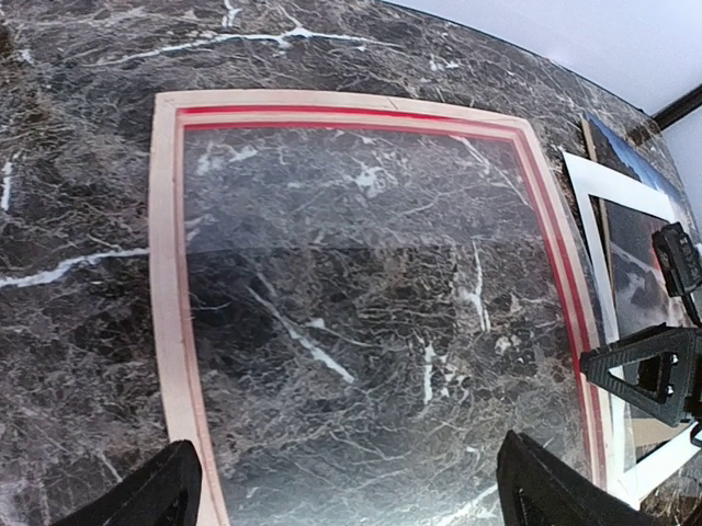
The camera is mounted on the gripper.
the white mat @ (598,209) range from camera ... 14 in
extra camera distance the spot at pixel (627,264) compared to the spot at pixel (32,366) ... 7 in
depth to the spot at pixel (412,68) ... 13 in
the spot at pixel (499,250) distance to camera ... 11 in
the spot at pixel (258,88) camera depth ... 10 in
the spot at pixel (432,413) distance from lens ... 9 in
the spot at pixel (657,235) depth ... 9 in
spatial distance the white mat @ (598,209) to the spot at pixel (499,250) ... 7 in
